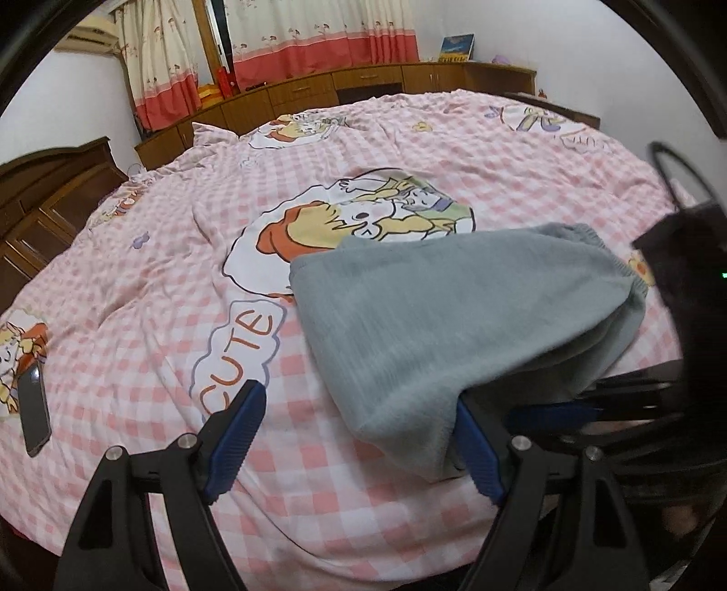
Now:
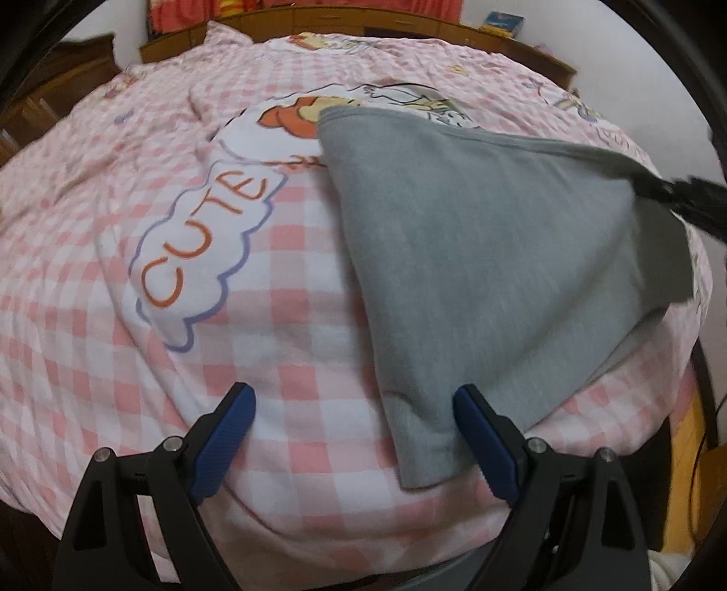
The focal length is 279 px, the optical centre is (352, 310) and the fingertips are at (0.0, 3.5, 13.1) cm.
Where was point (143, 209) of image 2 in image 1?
[187, 344]
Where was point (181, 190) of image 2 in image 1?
[211, 327]
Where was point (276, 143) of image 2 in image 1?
[274, 274]
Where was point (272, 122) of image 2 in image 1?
[268, 247]
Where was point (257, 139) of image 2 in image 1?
[259, 271]
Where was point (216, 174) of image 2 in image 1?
[235, 315]
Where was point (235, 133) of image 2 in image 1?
[241, 264]
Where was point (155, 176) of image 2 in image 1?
[187, 312]
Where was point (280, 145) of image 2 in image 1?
[277, 276]
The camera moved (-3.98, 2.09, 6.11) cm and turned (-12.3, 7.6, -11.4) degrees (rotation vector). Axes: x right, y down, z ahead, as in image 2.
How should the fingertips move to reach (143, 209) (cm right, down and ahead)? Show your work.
Match in image 1: (187, 344)
Lens distortion: too large to triangulate
Estimated depth: about 14.2 cm
Right of the camera: about -14.2 cm
Down from the camera: about -6.9 cm
From the fingertips = (right, down, depth) - fingertips = (-14.2, -6.9, 14.2) - (0.0, 3.5, 13.1) = (-14.2, -10.4, 1.1) cm
Is that point where the fingertips would close? no
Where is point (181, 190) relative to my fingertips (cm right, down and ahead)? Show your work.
Match in image 1: (211, 327)
Lens distortion: too large to triangulate
Estimated depth: about 15.2 cm
Right of the camera: about -11.7 cm
Down from the camera: about -8.2 cm
From the fingertips = (right, down, depth) - fingertips = (-11.7, -8.2, 15.2) - (0.0, 3.5, 13.1) = (-11.7, -11.7, 2.1) cm
Is that point where the fingertips would close? no
